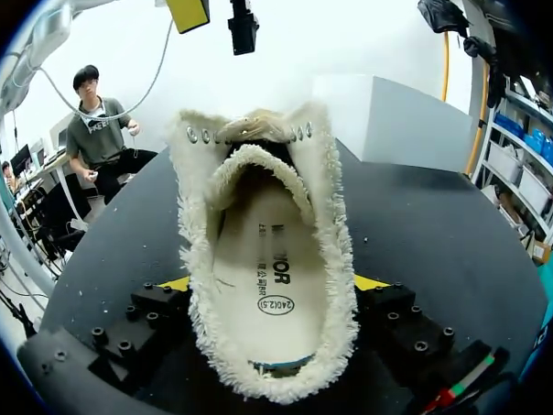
Of the spot at pixel (417, 177) and the spot at pixel (228, 289), the more remote from the camera is the spot at pixel (417, 177).
From the viewpoint, the spot at pixel (319, 60) is farther than the spot at pixel (360, 301) by approximately 100.2 centimetres.
The difference in camera distance, the spot at pixel (219, 130) minus the spot at pixel (382, 315), is 7.1 centimetres.
The spot at pixel (330, 295) lies at roughly 7.2 centimetres from the camera.
